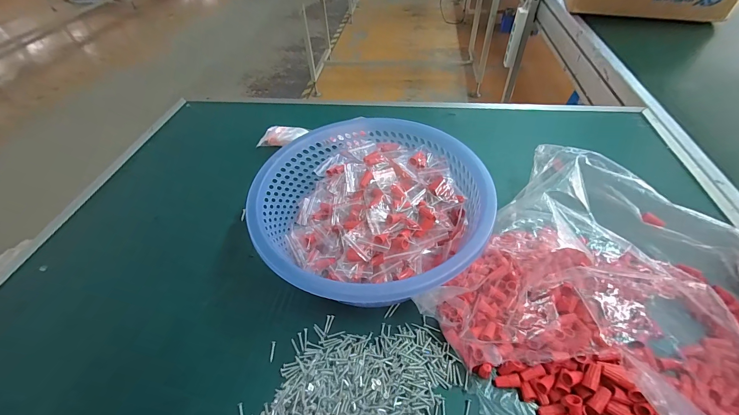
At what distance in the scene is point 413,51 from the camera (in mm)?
2427

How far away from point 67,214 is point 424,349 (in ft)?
1.94

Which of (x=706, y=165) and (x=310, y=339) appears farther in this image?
(x=706, y=165)

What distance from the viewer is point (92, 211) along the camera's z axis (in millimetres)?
504

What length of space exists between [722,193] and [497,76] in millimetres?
1746

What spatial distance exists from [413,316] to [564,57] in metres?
1.03

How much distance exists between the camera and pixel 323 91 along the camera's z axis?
7.184 feet

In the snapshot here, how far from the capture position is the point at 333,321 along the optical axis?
36.1 centimetres

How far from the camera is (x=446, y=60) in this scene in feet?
7.51

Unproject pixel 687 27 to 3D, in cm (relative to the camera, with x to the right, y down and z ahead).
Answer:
(87.2, -49.5, 86.3)

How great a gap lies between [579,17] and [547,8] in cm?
28.1

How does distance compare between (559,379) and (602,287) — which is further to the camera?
(602,287)

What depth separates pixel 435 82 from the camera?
2.13 metres

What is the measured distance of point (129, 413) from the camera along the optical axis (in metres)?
0.33

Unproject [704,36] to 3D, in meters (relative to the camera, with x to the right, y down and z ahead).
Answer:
(0.910, -0.466, 0.857)

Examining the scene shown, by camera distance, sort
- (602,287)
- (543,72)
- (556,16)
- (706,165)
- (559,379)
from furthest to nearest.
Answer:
(543,72), (556,16), (706,165), (602,287), (559,379)

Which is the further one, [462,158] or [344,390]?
[462,158]

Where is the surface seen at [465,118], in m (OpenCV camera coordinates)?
(0.196, -0.181, 0.642)

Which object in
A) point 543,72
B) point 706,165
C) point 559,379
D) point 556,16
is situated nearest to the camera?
point 559,379

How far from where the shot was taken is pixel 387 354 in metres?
0.33

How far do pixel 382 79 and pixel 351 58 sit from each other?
1.265 feet

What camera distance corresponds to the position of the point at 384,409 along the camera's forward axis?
0.29 m

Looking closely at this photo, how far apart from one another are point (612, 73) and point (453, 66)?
1.67 metres
